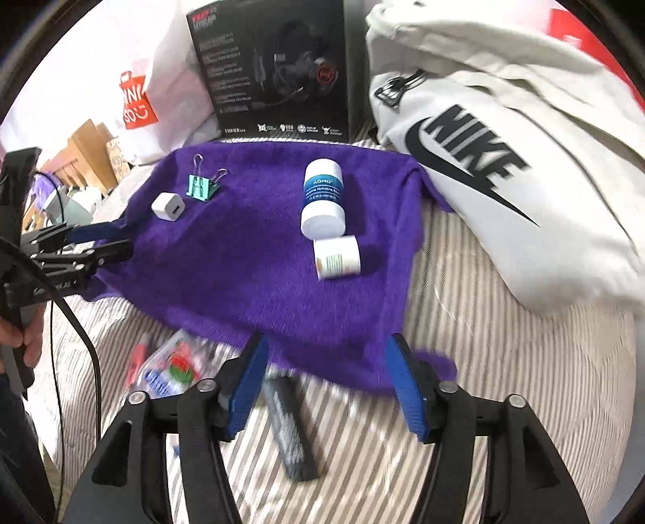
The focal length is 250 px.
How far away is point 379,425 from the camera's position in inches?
5.51

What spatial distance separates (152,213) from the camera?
9.97 inches

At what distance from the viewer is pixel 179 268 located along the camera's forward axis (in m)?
0.211

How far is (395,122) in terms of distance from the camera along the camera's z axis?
217mm

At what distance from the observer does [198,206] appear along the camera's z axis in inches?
9.83

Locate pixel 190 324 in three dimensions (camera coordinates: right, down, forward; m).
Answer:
(-0.094, 0.034, 0.147)

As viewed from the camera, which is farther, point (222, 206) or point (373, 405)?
point (222, 206)

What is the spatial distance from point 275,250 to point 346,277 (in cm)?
6.6

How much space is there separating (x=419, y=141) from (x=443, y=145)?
0.094 feet

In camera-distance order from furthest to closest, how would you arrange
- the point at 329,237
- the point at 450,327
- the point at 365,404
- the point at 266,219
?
the point at 266,219
the point at 329,237
the point at 450,327
the point at 365,404

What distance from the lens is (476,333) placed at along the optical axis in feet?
0.537

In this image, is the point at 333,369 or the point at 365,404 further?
the point at 365,404

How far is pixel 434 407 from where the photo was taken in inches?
2.62

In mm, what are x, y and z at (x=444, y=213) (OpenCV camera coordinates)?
(116, -61, 225)

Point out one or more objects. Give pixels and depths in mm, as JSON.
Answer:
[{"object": "green binder clip", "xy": [202, 186], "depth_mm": 247}, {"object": "white plug adapter", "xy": [168, 206], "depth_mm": 231}, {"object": "purple towel", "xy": [250, 258], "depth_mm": 209}, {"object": "grey Nike bag", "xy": [504, 169], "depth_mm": 130}, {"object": "blue-and-white bottle", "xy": [323, 200], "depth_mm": 188}, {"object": "small white jar", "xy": [337, 257], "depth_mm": 172}]

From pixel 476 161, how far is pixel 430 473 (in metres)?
0.191

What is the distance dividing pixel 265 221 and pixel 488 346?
0.733ft

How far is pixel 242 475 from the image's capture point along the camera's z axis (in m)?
0.125
